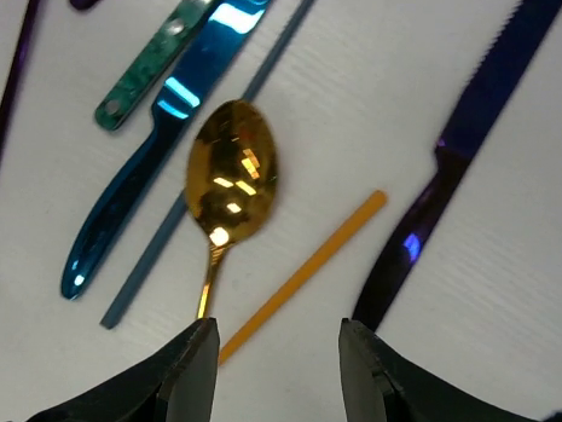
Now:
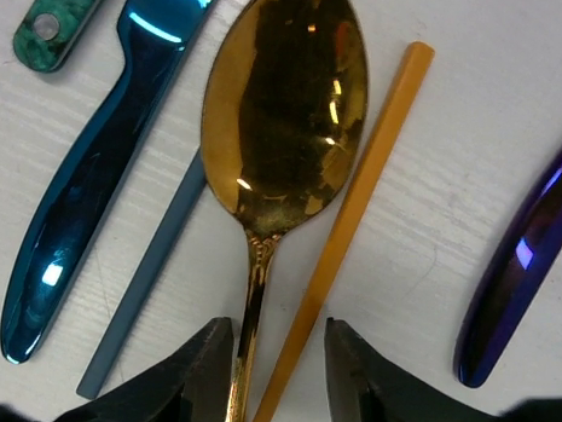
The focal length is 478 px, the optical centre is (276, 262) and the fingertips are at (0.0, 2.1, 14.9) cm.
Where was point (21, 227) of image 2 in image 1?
[82, 219]
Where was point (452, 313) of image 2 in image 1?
[352, 287]
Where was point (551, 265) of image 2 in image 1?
[416, 267]
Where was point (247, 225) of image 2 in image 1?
[209, 235]
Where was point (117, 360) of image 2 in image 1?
[127, 308]
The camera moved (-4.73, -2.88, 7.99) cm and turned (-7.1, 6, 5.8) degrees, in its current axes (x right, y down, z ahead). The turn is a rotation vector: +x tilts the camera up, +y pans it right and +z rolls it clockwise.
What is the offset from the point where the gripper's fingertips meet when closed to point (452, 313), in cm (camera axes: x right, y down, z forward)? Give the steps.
In image 1: (352, 287)
Lens distortion: small
Without the rotation = (352, 287) rotated by (7.1, -6, -5.8) degrees = (301, 223)
Shift in x = 301 - 452 = -151 px
Pixels from centre = 301 - 276 = 25 px
Depth = (focal length × move right - pixels from centre × move ahead) / shift = (478 × (-4.73) - 25 × 7.99) / (-151) = (-2260.94 - 199.75) / (-151) = -2460.69 / (-151) = 16.3 cm
Right of the camera = (x - centre x) × depth / focal length = (452 - 276) × 16.3 / 478 = 6.0 cm
Down from the camera = (y - centre y) × depth / focal length = (313 - 262) × 16.3 / 478 = 1.7 cm
From the fingertips = (right, down, depth) - fingertips = (6.0, 1.7, 16.3) - (0.0, 2.1, 14.9) = (6.0, -0.4, 1.4) cm
Between the fingers? no
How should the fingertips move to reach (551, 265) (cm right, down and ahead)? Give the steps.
In image 1: (416, 267)
Lens distortion: small
Without the rotation = (416, 267) rotated by (7.1, -6, -5.8) degrees = (361, 197)
Shift in x = 361 - 551 = -190 px
Pixels from centre = 361 - 276 = 85 px
Depth = (focal length × move right - pixels from centre × move ahead) / shift = (478 × (-4.73) - 85 × 7.99) / (-190) = (-2260.94 - 679.15) / (-190) = -2940.09 / (-190) = 15.5 cm
Right of the camera = (x - centre x) × depth / focal length = (551 - 276) × 15.5 / 478 = 8.9 cm
Down from the camera = (y - centre y) × depth / focal length = (265 - 262) × 15.5 / 478 = 0.1 cm
From the fingertips = (right, down, depth) - fingertips = (8.9, 0.1, 15.5) - (0.0, 2.1, 14.9) = (8.9, -2.0, 0.6) cm
Between the fingers? no
